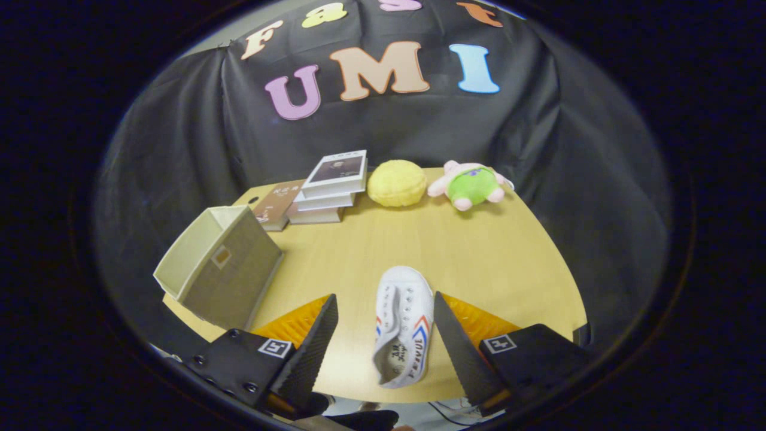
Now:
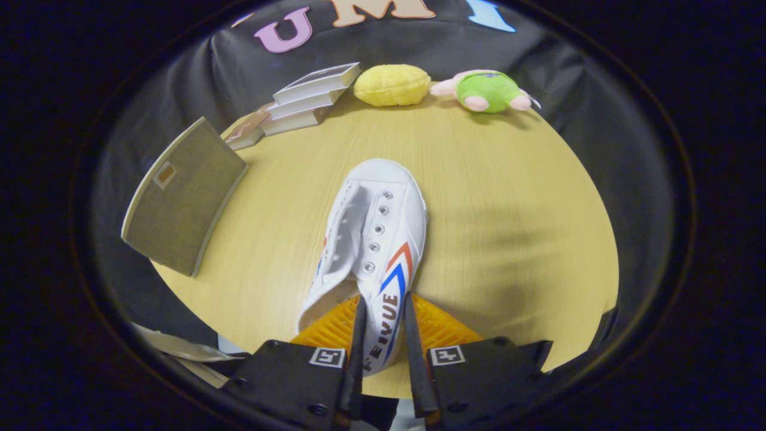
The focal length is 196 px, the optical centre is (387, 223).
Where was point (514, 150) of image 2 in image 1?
[492, 238]
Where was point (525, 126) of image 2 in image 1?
[500, 210]
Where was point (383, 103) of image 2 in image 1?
[391, 205]
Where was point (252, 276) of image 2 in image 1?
hidden
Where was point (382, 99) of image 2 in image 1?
[391, 202]
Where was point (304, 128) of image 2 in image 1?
[328, 223]
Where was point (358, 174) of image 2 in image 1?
[390, 277]
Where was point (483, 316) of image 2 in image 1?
hidden
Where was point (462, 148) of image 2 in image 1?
[454, 245]
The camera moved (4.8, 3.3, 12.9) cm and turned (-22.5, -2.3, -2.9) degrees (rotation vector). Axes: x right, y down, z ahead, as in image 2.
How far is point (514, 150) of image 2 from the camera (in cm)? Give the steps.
Same point in image 1: (492, 238)
Lens distortion: too large to triangulate
Depth ≈ 24.7 cm
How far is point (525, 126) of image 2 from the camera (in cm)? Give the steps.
Same point in image 1: (500, 210)
Lens distortion: too large to triangulate
Depth ≈ 27.4 cm
